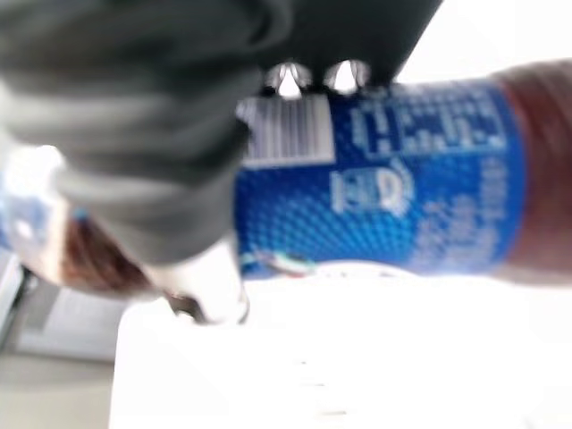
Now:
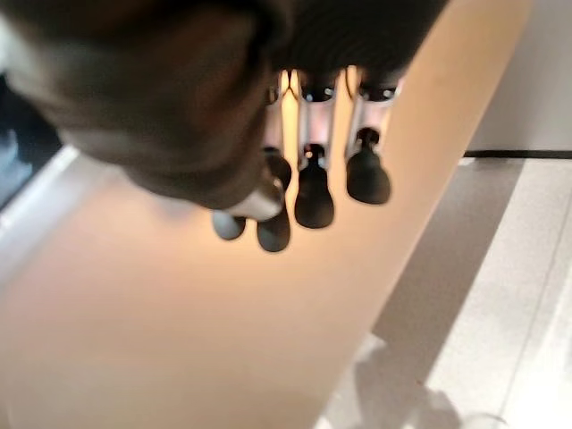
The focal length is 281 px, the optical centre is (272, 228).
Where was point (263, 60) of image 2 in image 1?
on the gripper
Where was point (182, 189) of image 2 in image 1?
on the gripper
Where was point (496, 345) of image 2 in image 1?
out of view
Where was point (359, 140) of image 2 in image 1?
moved
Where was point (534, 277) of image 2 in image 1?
out of view
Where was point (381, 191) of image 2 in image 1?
moved
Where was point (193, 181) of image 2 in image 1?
on the gripper
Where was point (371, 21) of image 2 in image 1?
on the gripper
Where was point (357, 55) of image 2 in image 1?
on the gripper
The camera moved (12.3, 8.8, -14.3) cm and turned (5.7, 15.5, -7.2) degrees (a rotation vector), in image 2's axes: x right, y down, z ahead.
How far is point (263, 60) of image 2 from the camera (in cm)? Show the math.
Same point in image 1: it moves with the camera, so can't triangulate
Estimated depth ≈ 6.4 cm
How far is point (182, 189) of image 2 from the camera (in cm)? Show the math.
Same point in image 1: it moves with the camera, so can't triangulate
Estimated depth ≈ 7.5 cm
